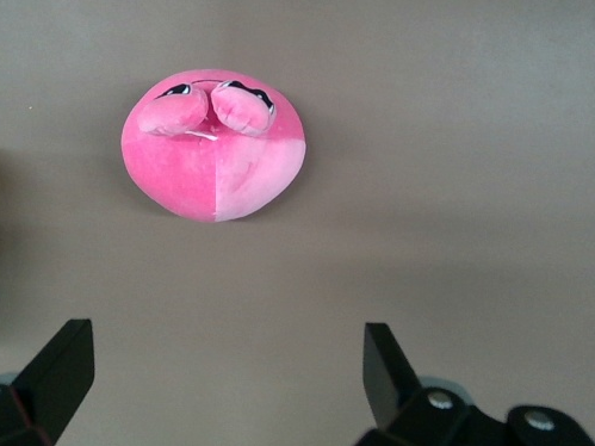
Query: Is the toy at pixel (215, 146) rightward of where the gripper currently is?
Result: No
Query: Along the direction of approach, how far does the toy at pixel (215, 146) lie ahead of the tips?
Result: 27.4 cm
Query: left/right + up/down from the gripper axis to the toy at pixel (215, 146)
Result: Left by 3.2 cm and up by 4.7 cm
